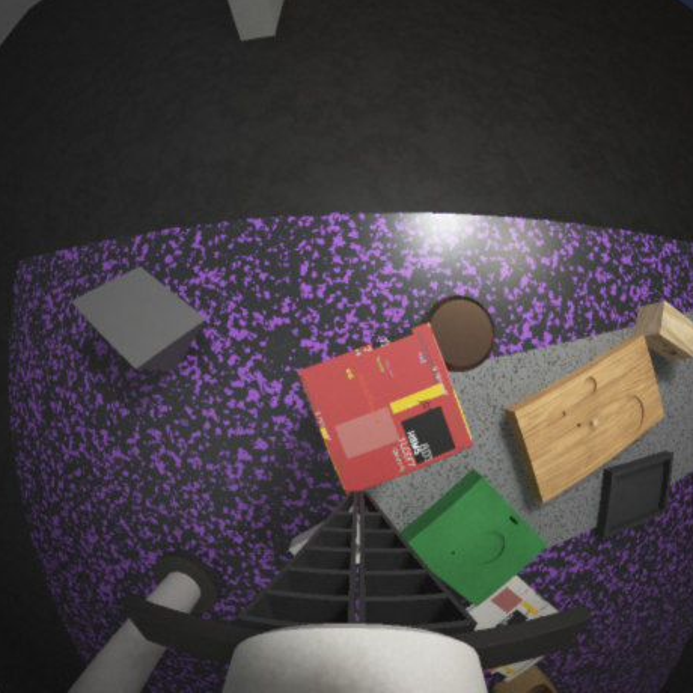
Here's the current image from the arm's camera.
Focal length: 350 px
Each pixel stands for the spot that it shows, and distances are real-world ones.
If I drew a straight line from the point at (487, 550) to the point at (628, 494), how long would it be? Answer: Approximately 23cm.
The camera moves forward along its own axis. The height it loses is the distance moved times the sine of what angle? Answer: Approximately 86°.
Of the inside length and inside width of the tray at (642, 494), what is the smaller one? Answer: Approximately 8cm.
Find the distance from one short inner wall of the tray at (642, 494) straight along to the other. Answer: Approximately 12cm.
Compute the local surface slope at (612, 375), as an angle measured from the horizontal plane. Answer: Approximately 0°.
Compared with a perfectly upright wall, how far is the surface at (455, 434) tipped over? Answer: Approximately 90°.
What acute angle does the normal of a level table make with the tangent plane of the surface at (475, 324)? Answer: Approximately 90°.
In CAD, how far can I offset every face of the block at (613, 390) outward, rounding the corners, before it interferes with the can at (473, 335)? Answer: Approximately 9cm.
